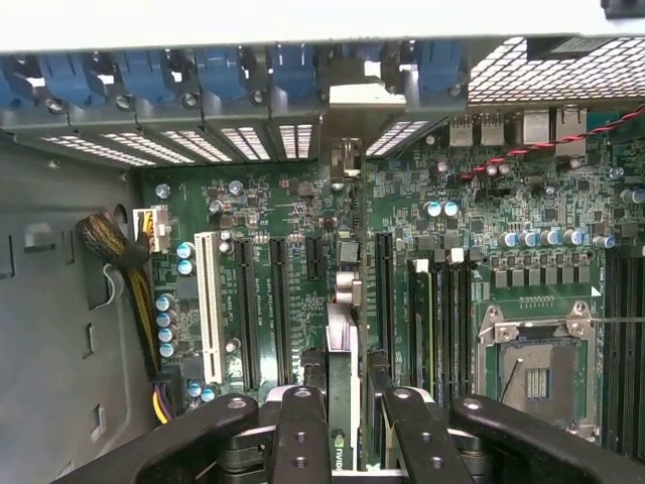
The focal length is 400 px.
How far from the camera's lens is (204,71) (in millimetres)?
106

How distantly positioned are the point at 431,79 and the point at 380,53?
0.017 m

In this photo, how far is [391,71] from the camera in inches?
4.78

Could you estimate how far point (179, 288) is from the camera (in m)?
0.229

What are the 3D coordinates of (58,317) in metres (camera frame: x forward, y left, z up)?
(0.156, 0.104, -0.028)

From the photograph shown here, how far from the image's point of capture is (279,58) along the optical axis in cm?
10.7

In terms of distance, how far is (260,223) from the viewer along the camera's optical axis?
23.3 cm

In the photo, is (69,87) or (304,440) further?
(69,87)

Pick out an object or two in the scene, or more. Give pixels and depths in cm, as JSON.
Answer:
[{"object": "green motherboard", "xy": [302, 192], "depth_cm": 23.0}]

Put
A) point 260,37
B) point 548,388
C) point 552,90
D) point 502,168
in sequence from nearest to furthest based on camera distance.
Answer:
point 260,37 → point 552,90 → point 502,168 → point 548,388

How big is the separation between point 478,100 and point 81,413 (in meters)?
0.229

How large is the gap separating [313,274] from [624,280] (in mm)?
192

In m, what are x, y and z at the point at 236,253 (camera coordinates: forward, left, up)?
(0.225, 0.048, -0.004)

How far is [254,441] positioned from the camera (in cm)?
9.5

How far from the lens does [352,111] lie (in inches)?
5.00

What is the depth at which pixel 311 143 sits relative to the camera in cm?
17.5

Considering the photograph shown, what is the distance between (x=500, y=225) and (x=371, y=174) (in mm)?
84
